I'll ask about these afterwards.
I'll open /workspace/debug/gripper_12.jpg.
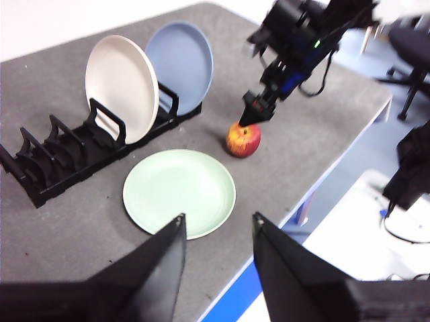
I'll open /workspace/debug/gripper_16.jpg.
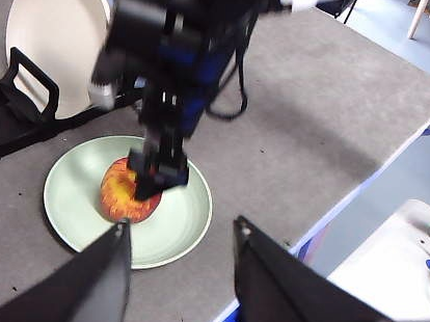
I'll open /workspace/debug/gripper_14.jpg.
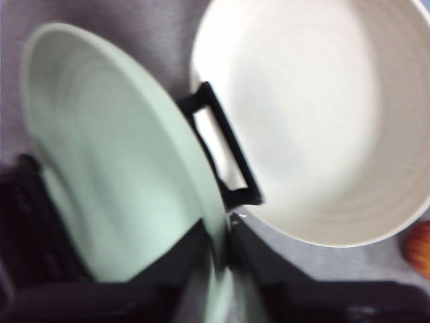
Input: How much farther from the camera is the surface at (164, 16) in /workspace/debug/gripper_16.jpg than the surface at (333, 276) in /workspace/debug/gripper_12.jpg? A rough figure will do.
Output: 11 in
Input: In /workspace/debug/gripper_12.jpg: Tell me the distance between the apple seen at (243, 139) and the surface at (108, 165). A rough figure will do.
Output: 11 in
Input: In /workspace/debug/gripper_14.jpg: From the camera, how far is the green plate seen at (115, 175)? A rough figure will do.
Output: 7 in
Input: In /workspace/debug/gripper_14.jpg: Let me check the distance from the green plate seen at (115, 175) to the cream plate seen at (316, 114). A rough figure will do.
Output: 6 in
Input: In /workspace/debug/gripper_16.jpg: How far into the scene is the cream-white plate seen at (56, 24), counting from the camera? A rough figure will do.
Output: 25 in
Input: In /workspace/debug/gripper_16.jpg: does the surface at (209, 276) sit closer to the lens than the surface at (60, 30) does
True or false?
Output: true
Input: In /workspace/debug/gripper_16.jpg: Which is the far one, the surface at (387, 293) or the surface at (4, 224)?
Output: the surface at (387, 293)
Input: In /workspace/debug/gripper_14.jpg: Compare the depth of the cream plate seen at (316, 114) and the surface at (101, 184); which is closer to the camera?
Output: the surface at (101, 184)
